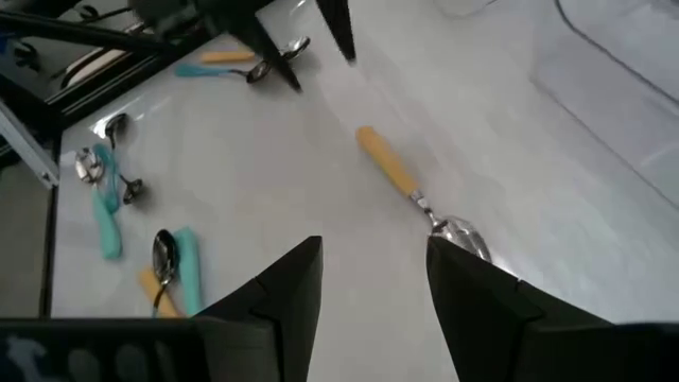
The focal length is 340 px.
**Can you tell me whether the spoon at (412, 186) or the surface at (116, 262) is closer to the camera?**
The spoon at (412, 186).

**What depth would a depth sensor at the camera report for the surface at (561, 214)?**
270 millimetres.

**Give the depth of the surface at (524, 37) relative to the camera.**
355 millimetres.

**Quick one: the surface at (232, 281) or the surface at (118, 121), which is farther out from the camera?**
The surface at (118, 121).

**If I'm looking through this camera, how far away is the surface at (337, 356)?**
275 millimetres.

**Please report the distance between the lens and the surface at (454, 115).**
340 millimetres.

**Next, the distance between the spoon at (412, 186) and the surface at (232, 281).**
195 millimetres.

